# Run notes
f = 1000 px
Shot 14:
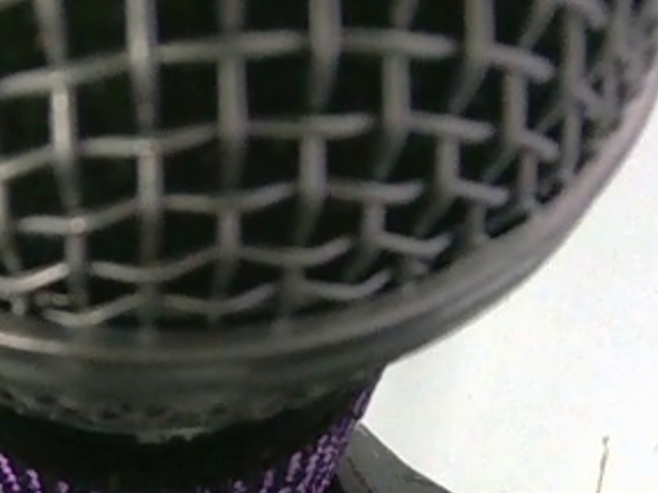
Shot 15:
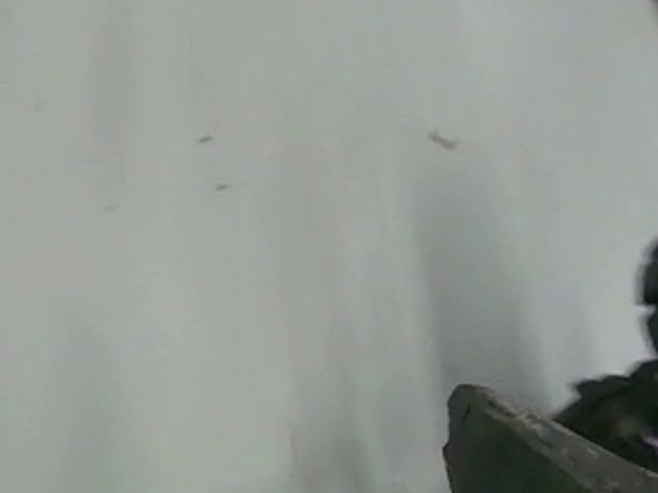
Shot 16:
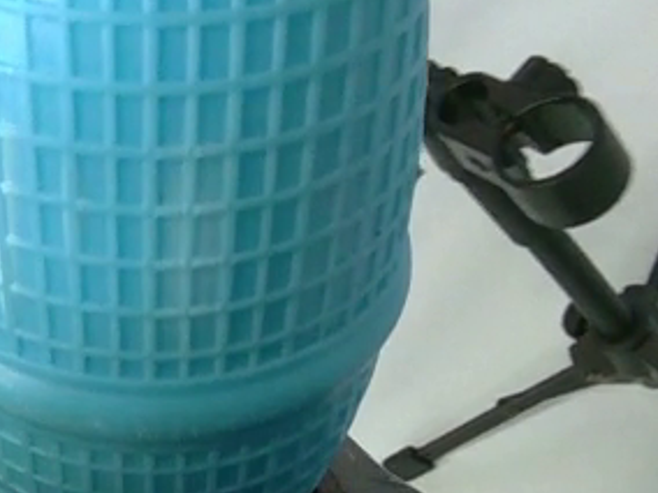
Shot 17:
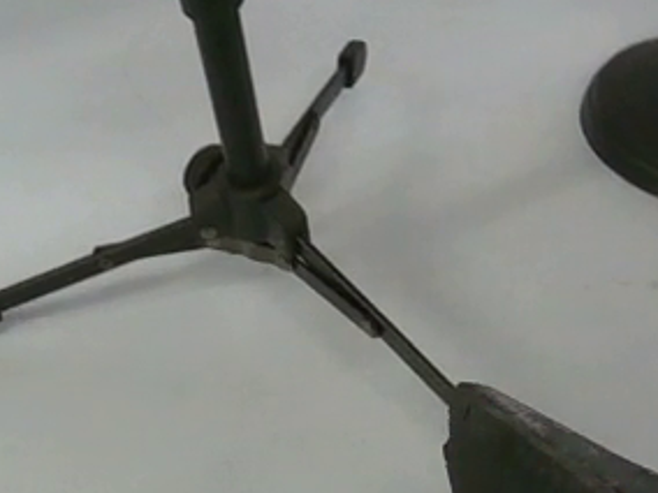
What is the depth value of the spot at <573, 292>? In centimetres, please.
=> approx. 40.7 centimeters
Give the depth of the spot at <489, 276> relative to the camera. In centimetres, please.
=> approx. 40.9 centimeters
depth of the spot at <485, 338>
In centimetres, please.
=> approx. 38.7 centimeters
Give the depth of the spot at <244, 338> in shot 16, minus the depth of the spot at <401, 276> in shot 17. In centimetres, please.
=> -33.3 centimeters
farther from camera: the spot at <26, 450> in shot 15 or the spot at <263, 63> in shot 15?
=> the spot at <263, 63> in shot 15
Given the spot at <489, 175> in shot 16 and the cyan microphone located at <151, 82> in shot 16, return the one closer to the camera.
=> the cyan microphone located at <151, 82> in shot 16
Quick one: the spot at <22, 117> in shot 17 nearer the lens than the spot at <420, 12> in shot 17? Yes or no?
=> yes
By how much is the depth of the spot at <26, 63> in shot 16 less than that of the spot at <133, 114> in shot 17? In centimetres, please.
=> 40.9 centimeters
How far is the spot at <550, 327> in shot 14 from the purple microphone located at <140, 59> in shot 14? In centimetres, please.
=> approx. 35.7 centimeters
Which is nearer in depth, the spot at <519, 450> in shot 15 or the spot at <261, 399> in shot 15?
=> the spot at <519, 450> in shot 15
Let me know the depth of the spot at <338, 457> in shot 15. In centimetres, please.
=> approx. 44.6 centimeters
